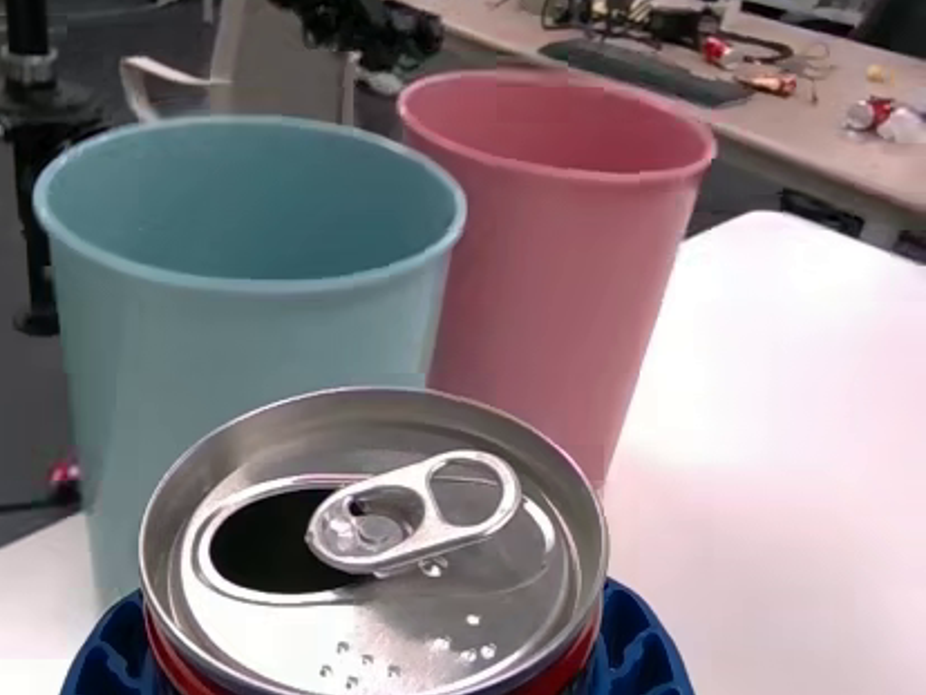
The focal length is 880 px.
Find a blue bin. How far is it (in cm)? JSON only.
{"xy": [189, 280], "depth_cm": 27.8}
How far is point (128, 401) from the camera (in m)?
0.308
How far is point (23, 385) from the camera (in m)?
1.986
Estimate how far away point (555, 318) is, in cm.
42.8
